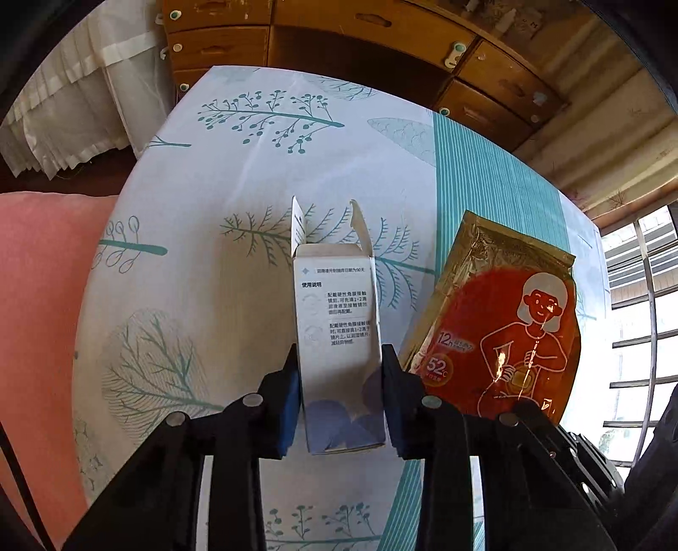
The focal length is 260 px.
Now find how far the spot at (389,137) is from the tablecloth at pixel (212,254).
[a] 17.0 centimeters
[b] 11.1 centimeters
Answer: a
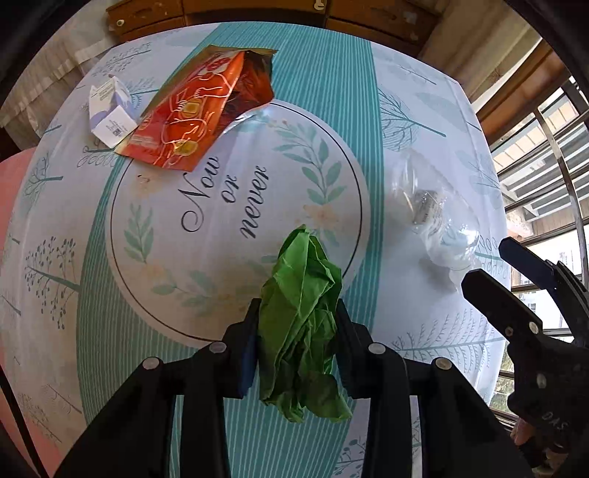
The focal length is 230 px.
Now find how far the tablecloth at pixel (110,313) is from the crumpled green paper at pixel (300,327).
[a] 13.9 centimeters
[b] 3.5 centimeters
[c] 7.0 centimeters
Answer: a
